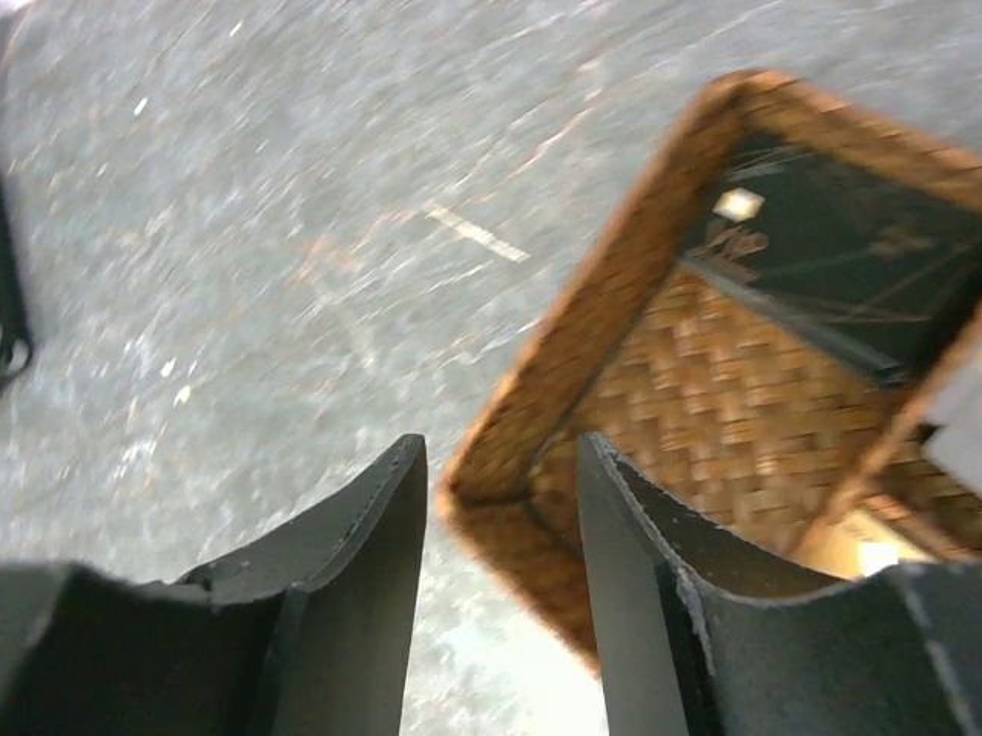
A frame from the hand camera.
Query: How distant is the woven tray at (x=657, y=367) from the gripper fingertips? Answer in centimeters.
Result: Roughly 15.7 cm.
